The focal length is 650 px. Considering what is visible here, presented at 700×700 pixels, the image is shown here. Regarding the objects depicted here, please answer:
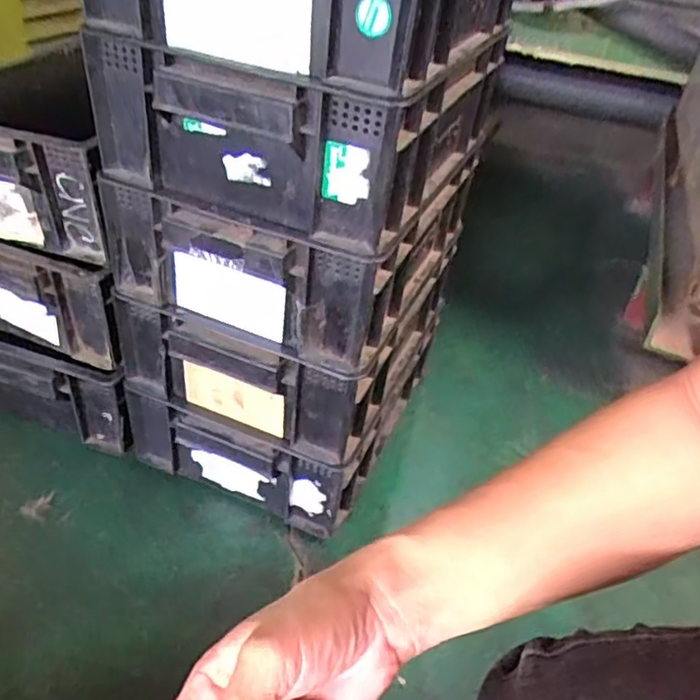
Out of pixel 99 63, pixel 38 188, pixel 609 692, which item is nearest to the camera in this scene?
pixel 609 692

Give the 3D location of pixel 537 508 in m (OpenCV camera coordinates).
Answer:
(0.089, 0.075, 0.308)

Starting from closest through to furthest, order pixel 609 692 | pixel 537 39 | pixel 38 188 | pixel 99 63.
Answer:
pixel 609 692 < pixel 99 63 < pixel 38 188 < pixel 537 39

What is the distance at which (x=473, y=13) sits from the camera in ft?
1.706

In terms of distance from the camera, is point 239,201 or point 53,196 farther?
point 53,196

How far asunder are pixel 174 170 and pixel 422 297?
0.284m

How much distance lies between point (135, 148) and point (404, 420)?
0.451 metres

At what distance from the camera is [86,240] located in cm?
58.0

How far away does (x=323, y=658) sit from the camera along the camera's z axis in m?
0.253

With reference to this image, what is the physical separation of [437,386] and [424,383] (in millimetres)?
19

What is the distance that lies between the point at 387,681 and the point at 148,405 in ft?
1.480

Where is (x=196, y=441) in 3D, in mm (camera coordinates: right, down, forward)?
(-148, 89, 627)

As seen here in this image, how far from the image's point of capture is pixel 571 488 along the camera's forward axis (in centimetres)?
31.2

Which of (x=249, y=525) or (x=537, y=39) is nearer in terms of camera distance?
(x=249, y=525)

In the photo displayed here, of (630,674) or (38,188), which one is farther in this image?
(38,188)

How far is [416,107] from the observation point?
0.420 metres

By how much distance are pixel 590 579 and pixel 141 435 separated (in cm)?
50.9

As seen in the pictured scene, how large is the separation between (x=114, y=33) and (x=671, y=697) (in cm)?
48.3

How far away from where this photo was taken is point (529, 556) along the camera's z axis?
0.298m

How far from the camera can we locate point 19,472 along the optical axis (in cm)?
68.9

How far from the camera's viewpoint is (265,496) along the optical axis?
0.663m

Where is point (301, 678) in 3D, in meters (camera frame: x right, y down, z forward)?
(-0.019, 0.125, 0.247)

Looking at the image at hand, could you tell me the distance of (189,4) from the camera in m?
0.477
